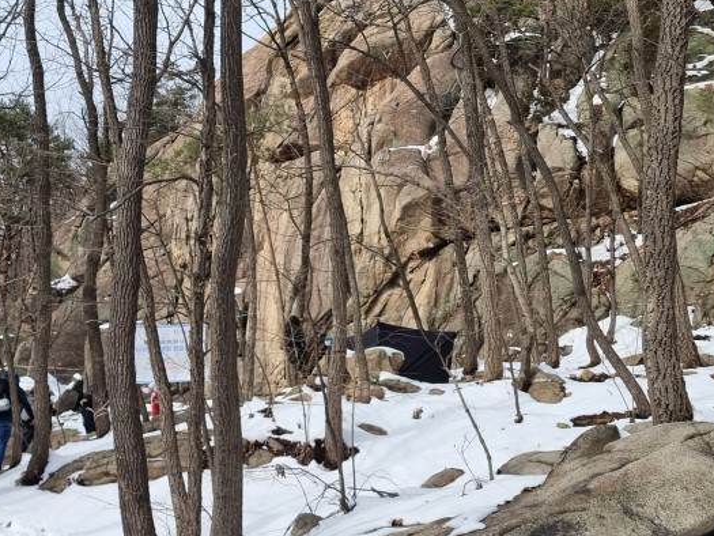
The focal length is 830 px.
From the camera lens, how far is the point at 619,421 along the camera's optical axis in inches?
346

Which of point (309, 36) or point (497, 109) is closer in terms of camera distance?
point (309, 36)

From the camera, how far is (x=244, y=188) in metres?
6.27

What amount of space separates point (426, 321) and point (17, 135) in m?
10.8

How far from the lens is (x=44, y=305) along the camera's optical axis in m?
10.7

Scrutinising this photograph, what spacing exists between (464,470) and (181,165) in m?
12.5

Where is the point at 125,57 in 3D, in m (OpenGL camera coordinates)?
(-2.66, 2.42, -9.29)

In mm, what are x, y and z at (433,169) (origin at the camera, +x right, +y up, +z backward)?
(1796, 2388, -20470)

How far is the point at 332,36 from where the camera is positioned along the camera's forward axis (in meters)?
23.9

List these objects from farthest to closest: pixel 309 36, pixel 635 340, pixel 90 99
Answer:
1. pixel 635 340
2. pixel 90 99
3. pixel 309 36

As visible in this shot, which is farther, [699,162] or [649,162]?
[699,162]

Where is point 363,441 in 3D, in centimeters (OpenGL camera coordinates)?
(6, -196, -943)

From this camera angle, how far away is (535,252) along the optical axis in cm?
1934

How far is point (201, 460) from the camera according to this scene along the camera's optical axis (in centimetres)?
625

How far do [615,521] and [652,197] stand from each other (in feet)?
9.71

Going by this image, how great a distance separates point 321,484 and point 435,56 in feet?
52.2

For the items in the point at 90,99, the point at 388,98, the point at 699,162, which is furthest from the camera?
the point at 388,98

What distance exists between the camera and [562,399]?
10603 mm

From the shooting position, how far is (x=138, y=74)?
5791mm

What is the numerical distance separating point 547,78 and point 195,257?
9.40m

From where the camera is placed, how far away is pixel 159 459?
9906 mm

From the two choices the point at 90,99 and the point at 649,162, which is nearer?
the point at 649,162

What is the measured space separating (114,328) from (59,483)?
5480 millimetres
